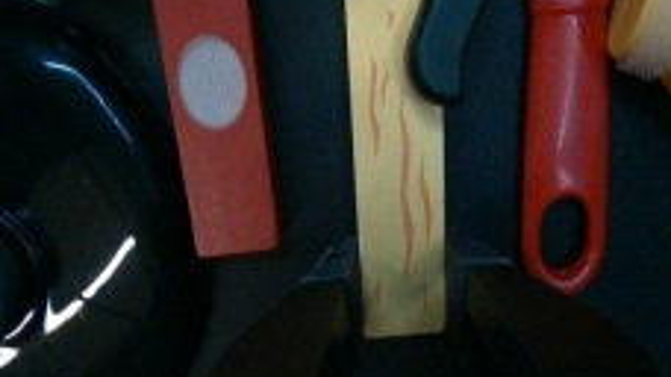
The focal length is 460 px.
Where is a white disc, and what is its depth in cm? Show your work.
Pixel: (207, 78)
Opposite edges: (178, 82), (245, 82)
Span in pixels = 245 - 178 = 67 px
True span: about 1.8 cm
Depth = focal length * true span / span in pixels = 460 * 1.8 / 67 = 12.4 cm
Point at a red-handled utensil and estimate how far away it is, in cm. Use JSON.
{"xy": [551, 107], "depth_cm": 12.3}
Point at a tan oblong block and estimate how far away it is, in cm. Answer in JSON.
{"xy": [398, 157], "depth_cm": 12.4}
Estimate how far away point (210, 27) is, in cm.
11.8
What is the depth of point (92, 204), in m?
0.126
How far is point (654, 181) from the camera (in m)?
0.138
